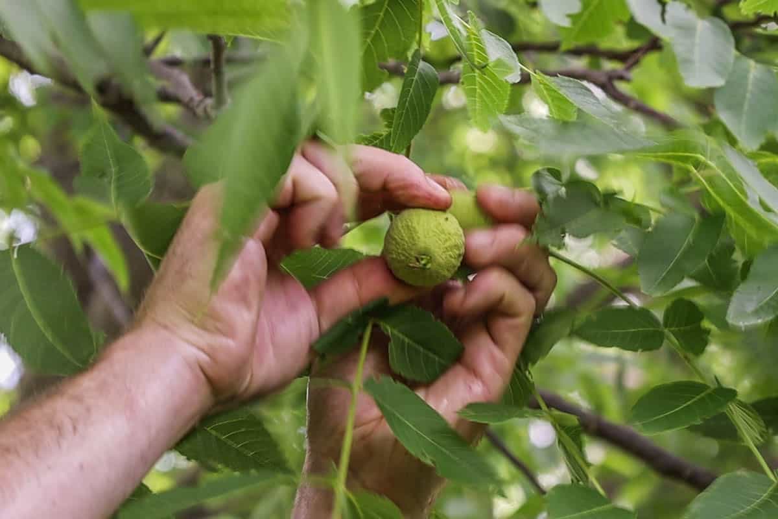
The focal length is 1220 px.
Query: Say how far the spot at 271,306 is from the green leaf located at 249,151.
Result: Around 9.4in.
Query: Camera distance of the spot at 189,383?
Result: Roughly 22.8in from the viewpoint.
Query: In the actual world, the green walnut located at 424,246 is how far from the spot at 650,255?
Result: Best guess: 4.5in.
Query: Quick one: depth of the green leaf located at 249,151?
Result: 15.6in.
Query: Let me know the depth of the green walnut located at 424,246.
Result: 23.8in from the camera.
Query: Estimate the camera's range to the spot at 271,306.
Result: 24.8in.
